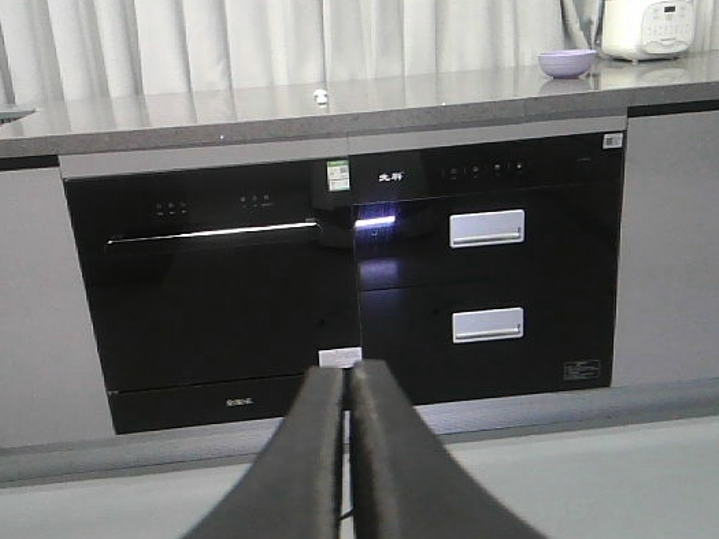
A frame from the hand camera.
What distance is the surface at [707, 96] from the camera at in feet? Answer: 4.7 ft
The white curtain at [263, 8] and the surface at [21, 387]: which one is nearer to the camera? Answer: The surface at [21, 387]
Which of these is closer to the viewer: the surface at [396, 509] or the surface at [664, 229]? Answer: The surface at [396, 509]
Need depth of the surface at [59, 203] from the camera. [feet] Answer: 4.6 ft
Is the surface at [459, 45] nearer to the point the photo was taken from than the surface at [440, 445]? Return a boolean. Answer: False
